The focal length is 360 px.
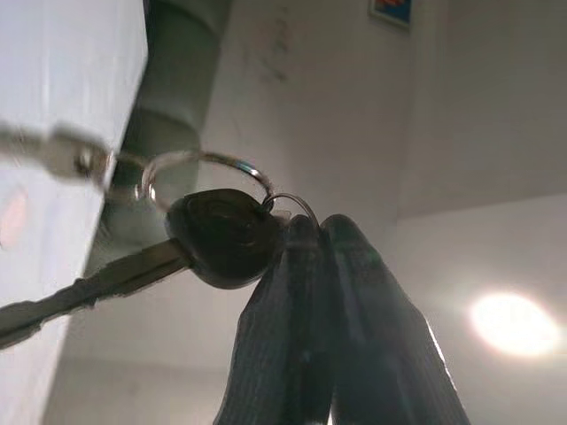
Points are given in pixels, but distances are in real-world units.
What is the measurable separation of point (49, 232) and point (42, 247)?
1.3cm

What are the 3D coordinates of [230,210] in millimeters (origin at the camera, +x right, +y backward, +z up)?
(-15, -109, -1)

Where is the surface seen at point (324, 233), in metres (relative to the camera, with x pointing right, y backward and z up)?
(0.010, -0.087, -0.006)

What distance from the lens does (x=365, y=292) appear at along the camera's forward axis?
0.218 feet

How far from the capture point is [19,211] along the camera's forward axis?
0.758ft

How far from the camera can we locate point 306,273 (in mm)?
69

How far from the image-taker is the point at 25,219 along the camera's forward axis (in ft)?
0.804

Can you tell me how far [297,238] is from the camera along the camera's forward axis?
8.0 cm

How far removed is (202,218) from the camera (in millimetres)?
105

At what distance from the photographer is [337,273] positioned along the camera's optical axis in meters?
0.071

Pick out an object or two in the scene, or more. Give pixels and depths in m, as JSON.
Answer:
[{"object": "keys", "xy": [190, 233], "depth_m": 0.102}]

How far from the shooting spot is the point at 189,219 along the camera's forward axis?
0.104m
